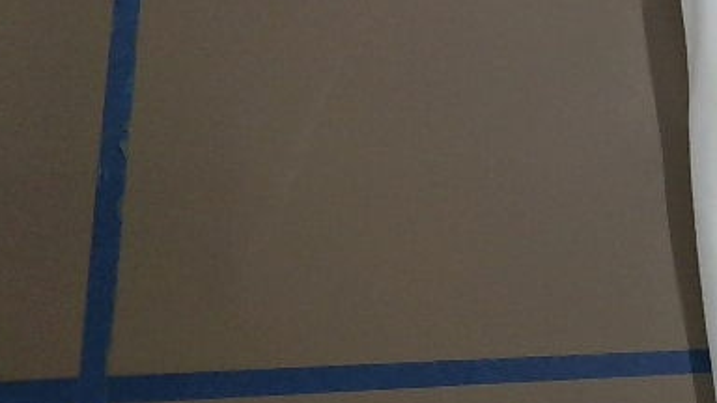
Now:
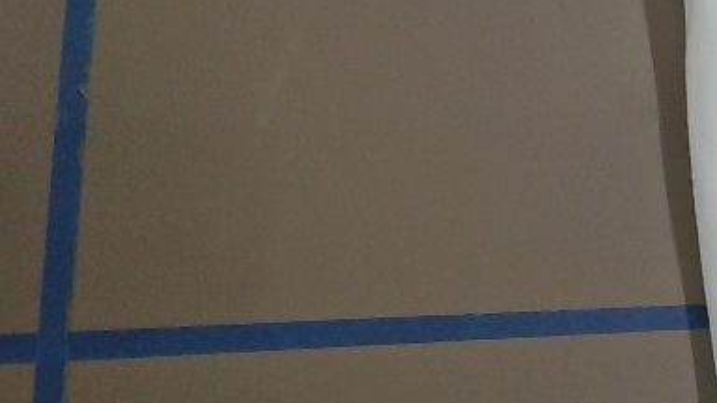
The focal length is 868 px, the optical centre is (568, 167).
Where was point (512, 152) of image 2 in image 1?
[525, 203]
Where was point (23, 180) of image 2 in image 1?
[66, 231]
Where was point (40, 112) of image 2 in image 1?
[82, 167]
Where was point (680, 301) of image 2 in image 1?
[684, 346]
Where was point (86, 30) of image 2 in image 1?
[126, 89]
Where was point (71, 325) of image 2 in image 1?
[110, 370]
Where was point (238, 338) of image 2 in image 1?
[266, 382]
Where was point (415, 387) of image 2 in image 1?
out of view
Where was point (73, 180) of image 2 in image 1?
[113, 231]
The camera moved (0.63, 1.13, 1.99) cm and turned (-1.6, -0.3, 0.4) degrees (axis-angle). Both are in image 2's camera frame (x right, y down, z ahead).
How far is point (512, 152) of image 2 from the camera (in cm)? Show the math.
Same point in image 1: (525, 203)
Lens distortion: small
With the camera's turn undone = (525, 203) rotated by (1.6, 0.3, -0.4) degrees = (530, 179)
Shift in y = 179 - 152 = 27 px
Pixels from centre = 179 - 167 = 12 px
Depth = (focal length × move down - pixels from centre × move ahead) / shift = (868 × 1.13 - 12 × 1.99) / 27 = (980.84 - 23.88) / 27 = 956.96 / 27 = 35.4 cm
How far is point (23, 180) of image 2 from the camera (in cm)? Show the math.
Same point in image 1: (66, 231)
Lens distortion: small
With the camera's turn undone = (66, 231) rotated by (1.6, 0.3, -0.4) degrees = (73, 210)
Shift in x = 73 - 23 = 50 px
Pixels from centre = 73 - 568 = -495 px
Depth = (focal length × move right - pixels from centre × move ahead) / shift = (868 × 0.63 - (-495) × 1.99) / 50 = (546.84 - (-985.05)) / 50 = 1531.89 / 50 = 30.6 cm
